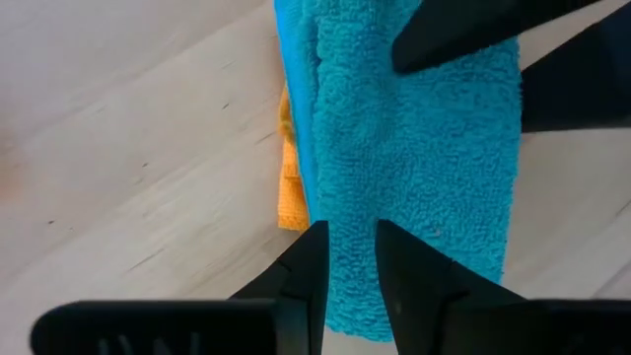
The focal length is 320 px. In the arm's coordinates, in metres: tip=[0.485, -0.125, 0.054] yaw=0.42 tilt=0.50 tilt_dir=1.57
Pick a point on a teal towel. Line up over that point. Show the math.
Teal towel: at (408, 138)
Going straight down, the gripper lands at: (337, 234)
Error right in the image ≈ 0.026 m
Error up in the image ≈ 0.037 m
Image right, in the arm's axes = (cos(yaw), sin(yaw)) = (cos(0.42), sin(0.42)) = (0.913, 0.408)
Image up, in the arm's axes = (-sin(yaw), cos(yaw)) = (-0.408, 0.913)
Move = error right × image right + error up × image up = 0.026 × (0.913, 0.408) + 0.037 × (-0.408, 0.913) = (0.009, 0.044) m
Goal = tip + move = (0.485, -0.125) + (0.009, 0.044) = (0.494, -0.081) m
Distance to move = √(0.009² + 0.044²) = 0.045 m
Lined up before moving (within 0.02 m)? 0.045 ≥ 0.02, so no
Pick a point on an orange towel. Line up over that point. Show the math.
Orange towel: at (292, 205)
Going straight down, the gripper lands at: (337, 234)
Error right in the image ≈ -0.013 m
Error up in the image ≈ 0.012 m
Image right, in the arm's axes = (cos(yaw), sin(yaw)) = (cos(0.42), sin(0.42)) = (0.913, 0.408)
Image up, in the arm's axes = (-sin(yaw), cos(yaw)) = (-0.408, 0.913)
Move = error right × image right + error up × image up = -0.013 × (0.913, 0.408) + 0.012 × (-0.408, 0.913) = (-0.017, 0.006) m
Goal = tip + move = (0.485, -0.125) + (-0.017, 0.006) = (0.468, -0.119) m
Distance to move = √((-0.017)² + 0.006²) = 0.018 m
Lined up before moving (within 0.02 m)? 0.018 < 0.02, so yes
